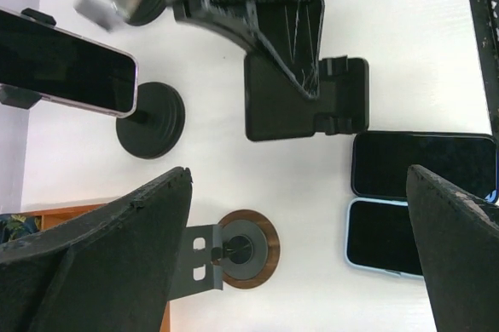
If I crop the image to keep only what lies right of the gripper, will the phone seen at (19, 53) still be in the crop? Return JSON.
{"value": "no"}

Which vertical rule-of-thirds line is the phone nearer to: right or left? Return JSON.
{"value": "left"}

